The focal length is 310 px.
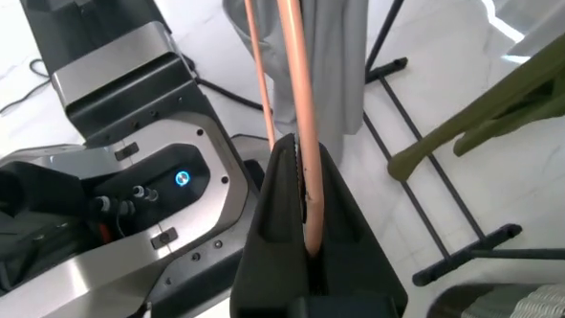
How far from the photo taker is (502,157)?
1.160 m

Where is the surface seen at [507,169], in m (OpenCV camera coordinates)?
(0.826, 0.036, 1.149)

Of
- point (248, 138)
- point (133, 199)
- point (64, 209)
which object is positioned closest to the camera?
point (64, 209)

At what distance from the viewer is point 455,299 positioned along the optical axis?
0.930 metres

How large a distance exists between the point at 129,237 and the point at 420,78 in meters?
1.251

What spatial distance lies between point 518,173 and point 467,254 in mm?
388

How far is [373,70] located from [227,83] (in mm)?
579

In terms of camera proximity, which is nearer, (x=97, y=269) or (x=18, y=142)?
(x=97, y=269)

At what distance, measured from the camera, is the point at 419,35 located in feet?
4.271

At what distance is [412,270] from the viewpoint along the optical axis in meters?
1.044

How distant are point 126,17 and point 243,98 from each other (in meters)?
0.824

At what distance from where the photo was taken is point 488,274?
104.5cm

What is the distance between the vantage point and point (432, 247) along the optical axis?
1066 millimetres

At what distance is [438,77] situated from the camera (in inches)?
49.19

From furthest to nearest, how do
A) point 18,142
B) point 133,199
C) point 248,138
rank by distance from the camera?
point 18,142 > point 248,138 > point 133,199

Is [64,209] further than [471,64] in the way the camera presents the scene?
No

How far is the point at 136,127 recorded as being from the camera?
0.356m

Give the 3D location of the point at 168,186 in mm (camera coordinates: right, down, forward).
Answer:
(-127, 30, 340)

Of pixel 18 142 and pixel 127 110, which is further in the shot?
pixel 18 142

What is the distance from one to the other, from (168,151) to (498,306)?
84.6cm

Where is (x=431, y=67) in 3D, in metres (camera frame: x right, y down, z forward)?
(0.607, -0.373, 1.261)

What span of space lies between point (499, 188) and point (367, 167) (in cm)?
48.0

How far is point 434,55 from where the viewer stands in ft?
4.187
